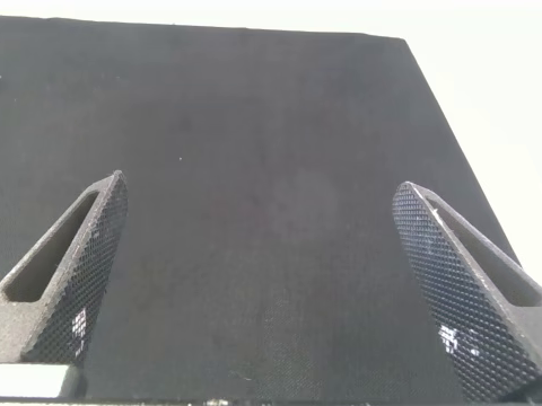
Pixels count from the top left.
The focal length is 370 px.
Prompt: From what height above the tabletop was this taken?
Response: roughly 0.300 m

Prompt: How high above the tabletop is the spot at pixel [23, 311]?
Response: roughly 0.227 m

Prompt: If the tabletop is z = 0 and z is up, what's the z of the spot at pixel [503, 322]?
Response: roughly 0.229 m

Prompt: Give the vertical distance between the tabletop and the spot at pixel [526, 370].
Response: roughly 0.229 m

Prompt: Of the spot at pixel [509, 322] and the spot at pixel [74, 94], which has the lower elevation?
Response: the spot at pixel [74, 94]

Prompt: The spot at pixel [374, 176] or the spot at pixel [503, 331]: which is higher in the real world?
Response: the spot at pixel [503, 331]

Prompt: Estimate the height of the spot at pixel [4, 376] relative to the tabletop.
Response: roughly 0.232 m

